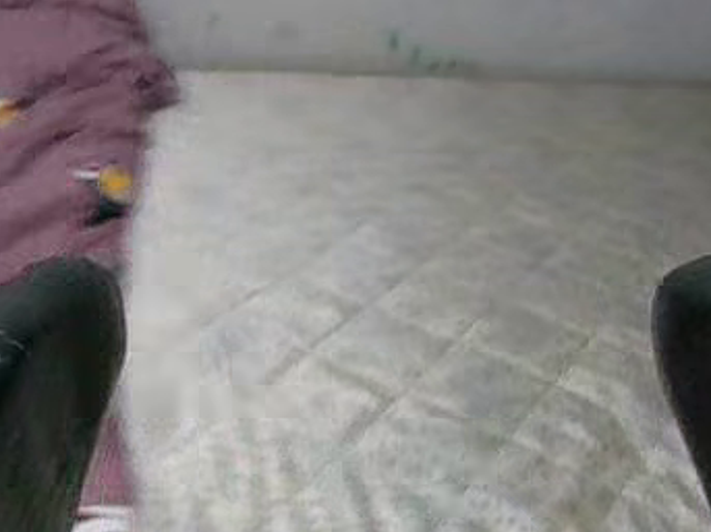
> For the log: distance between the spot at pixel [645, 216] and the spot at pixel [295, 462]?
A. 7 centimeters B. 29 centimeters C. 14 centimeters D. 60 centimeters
D. 60 centimeters
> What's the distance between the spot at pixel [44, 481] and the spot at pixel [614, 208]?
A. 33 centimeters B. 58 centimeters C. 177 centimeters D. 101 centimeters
D. 101 centimeters
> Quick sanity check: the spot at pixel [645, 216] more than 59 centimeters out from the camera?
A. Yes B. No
A. Yes
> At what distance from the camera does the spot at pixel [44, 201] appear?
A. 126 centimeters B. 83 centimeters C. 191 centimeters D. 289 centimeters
B. 83 centimeters
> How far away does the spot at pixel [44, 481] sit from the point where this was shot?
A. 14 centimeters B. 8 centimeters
B. 8 centimeters
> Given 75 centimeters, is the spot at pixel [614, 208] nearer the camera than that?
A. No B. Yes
A. No
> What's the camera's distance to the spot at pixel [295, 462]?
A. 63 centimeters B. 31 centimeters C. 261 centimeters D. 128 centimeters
A. 63 centimeters
